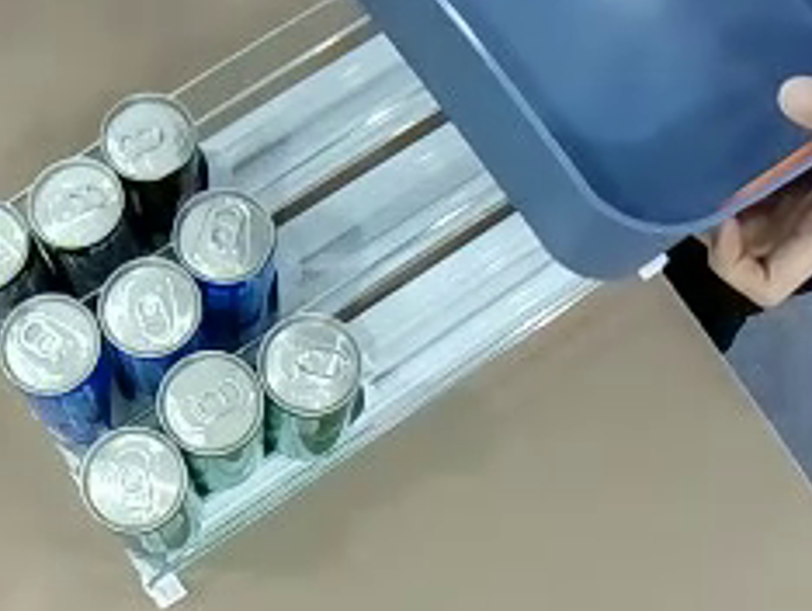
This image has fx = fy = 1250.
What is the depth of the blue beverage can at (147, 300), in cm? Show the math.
Real size ≈ 5.6 cm
Endpoints: (135, 261), (169, 367)
Apparent size = √((169 - 135)² + (367 - 261)²) = 111 px
Distance from the camera = focal length · real size / apparent size = 1250 · 5.6 / 111 = 63.1 cm
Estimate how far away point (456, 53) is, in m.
0.48
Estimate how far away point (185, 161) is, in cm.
66.2
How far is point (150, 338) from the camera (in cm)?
61.5
